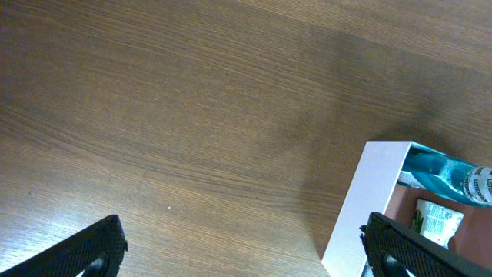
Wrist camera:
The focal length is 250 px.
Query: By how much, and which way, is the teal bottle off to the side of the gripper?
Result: 7.6 inches right
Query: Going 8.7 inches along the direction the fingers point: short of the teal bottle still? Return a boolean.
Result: False
